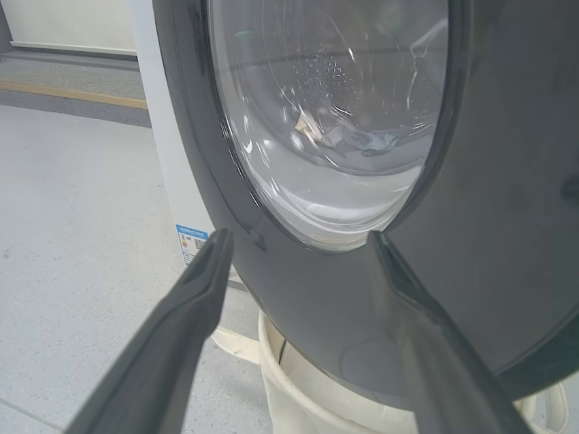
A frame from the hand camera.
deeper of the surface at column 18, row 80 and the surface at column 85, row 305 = the surface at column 18, row 80
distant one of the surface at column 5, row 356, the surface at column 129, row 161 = the surface at column 129, row 161
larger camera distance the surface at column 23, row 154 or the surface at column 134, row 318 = the surface at column 23, row 154
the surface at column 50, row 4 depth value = 54.2 in
